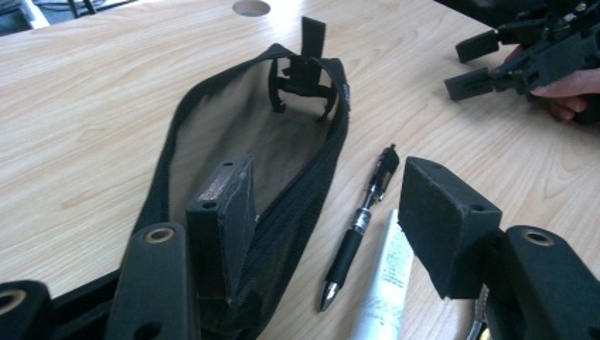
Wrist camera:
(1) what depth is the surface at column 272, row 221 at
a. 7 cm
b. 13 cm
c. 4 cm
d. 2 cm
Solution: b
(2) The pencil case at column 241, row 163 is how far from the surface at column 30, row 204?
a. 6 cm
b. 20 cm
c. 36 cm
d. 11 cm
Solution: b
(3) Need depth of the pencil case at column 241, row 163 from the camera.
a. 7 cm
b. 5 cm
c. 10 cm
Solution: c
